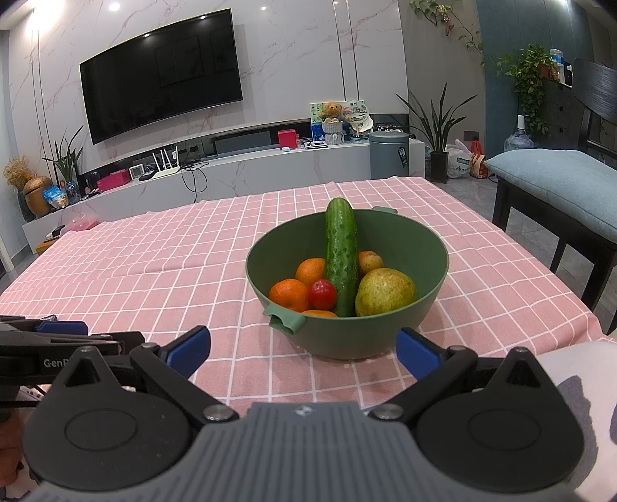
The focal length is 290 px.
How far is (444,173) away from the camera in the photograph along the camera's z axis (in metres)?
1.885

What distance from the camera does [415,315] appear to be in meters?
0.206

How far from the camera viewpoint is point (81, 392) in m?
0.050

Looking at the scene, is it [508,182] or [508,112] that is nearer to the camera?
[508,182]

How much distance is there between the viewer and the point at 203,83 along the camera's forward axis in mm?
1551

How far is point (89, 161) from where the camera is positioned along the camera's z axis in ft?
5.753

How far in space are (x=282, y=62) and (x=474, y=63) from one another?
1.543m

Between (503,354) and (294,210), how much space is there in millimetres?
466

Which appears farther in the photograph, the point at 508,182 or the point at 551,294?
the point at 508,182

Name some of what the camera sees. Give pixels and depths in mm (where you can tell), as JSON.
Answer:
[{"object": "green bowl", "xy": [427, 247], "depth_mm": 283}, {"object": "cucumber", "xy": [340, 254], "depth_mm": 294}, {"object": "low white counter", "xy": [250, 169], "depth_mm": 1741}, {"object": "cushioned bench", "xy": [560, 186]}, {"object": "pear", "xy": [385, 291], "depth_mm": 246}, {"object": "red tomato", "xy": [322, 295], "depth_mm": 260}]

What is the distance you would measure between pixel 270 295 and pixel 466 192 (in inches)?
75.45

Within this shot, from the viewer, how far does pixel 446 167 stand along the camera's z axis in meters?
1.890

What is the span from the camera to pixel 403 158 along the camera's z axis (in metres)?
1.556

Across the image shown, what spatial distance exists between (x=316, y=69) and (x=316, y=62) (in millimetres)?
56

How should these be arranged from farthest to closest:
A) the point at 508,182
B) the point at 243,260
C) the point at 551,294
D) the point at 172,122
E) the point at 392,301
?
the point at 172,122, the point at 508,182, the point at 243,260, the point at 551,294, the point at 392,301

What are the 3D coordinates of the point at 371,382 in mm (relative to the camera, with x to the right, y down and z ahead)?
(57, 106, 229)

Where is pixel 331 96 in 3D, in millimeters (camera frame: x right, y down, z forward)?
(178, -1135, 1777)

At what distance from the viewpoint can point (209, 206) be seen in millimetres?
682
